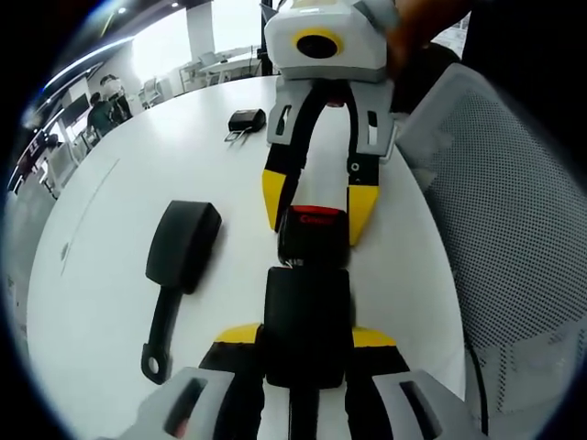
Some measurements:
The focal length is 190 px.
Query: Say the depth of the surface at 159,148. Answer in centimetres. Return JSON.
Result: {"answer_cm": 24.9}
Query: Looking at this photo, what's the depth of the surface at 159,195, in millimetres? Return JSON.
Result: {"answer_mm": 186}
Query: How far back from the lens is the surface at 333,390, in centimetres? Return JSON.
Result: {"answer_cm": 9.5}
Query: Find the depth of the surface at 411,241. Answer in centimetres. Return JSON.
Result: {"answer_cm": 15.5}
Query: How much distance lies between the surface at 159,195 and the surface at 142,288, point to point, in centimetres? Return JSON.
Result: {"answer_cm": 11.6}
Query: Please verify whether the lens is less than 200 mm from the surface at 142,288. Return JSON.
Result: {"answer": true}
